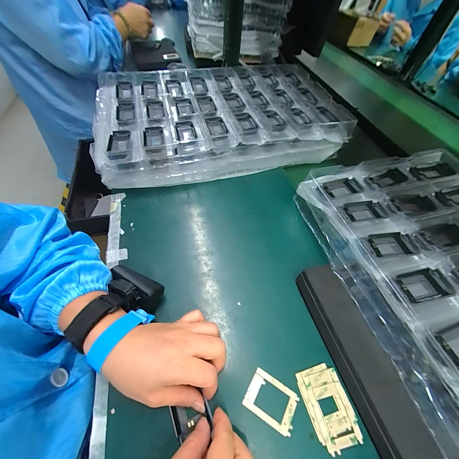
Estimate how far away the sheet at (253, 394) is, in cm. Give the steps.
Edge pixels: (257, 367), (289, 436)
Real size ≈ 8.5 cm
Apparent size = √((289 − 257)² + (436 − 367)²) = 76 px
Focal length ≈ 210 px
Distance from the camera = focal length × real size ÷ apparent size = 210 × 8.5 ÷ 76 = 23.5 cm
